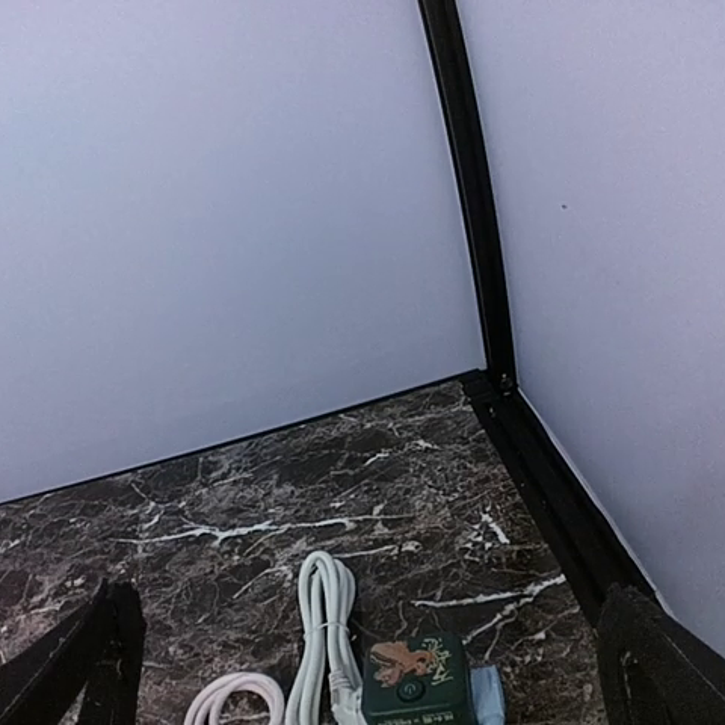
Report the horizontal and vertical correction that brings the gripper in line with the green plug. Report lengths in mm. right by 18, down by 165
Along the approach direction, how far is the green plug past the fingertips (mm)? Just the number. 82
